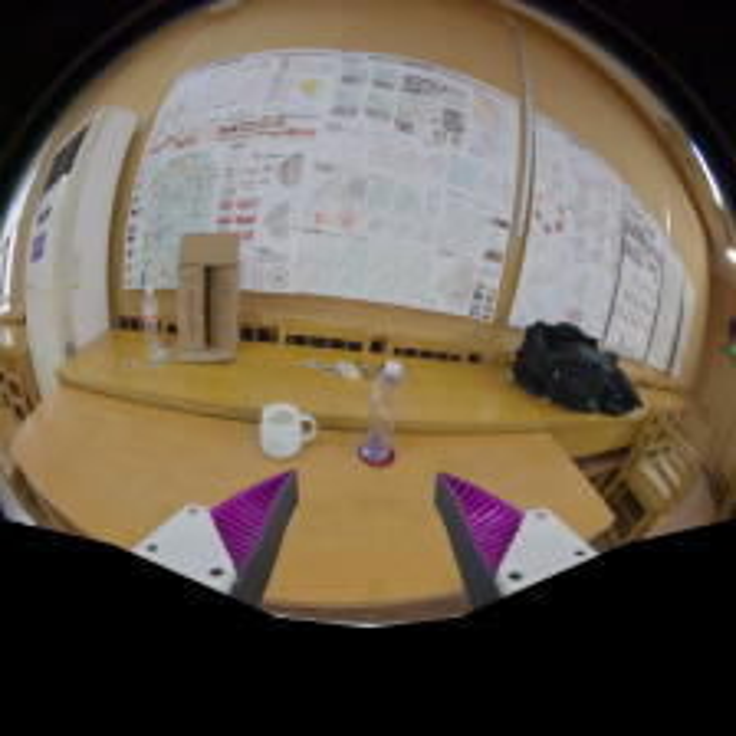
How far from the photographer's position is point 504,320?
1.195 m

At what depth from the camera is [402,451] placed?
0.682 meters

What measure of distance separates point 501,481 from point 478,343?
74.5 cm

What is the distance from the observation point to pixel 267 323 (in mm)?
1081

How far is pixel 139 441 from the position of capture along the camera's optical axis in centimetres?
49.6

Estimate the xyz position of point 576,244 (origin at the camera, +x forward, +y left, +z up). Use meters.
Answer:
(1.071, -1.065, 0.625)

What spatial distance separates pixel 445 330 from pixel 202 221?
1.094m

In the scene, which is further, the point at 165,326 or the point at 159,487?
the point at 165,326

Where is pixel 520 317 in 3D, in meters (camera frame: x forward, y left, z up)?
(1.189, -0.707, 0.232)

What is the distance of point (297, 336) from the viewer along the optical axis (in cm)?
111.0

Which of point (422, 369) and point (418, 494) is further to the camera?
point (422, 369)

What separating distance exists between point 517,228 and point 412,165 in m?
0.525

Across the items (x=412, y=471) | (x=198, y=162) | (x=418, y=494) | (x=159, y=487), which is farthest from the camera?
(x=198, y=162)

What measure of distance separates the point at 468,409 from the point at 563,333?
522 millimetres

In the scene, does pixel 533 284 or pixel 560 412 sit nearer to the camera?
pixel 560 412

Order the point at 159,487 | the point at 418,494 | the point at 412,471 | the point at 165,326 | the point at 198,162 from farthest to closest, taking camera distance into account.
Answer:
the point at 165,326
the point at 198,162
the point at 412,471
the point at 418,494
the point at 159,487

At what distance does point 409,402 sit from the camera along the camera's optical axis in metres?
0.816

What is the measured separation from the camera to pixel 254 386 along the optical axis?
755 millimetres

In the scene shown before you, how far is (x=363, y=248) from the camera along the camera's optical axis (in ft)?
3.262

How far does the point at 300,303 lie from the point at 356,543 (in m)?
0.870

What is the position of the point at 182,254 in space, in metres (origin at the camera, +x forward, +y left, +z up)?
(0.721, 0.593, 0.358)

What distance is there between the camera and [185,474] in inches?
18.48

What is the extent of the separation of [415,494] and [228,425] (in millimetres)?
474
